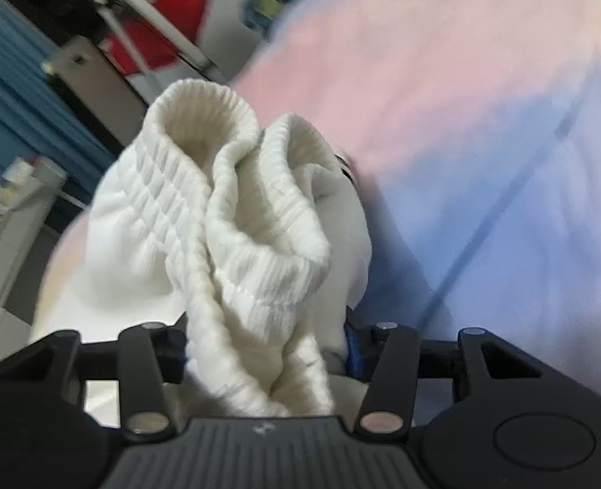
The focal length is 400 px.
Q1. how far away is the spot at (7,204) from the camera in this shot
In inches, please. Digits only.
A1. 69.1

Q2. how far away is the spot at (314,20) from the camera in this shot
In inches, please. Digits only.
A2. 16.8

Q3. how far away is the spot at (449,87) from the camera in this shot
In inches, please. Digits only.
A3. 10.3

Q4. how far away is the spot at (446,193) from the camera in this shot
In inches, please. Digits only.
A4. 8.6

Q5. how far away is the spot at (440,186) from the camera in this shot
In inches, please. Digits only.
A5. 8.9

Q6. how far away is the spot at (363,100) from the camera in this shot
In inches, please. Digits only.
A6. 12.5

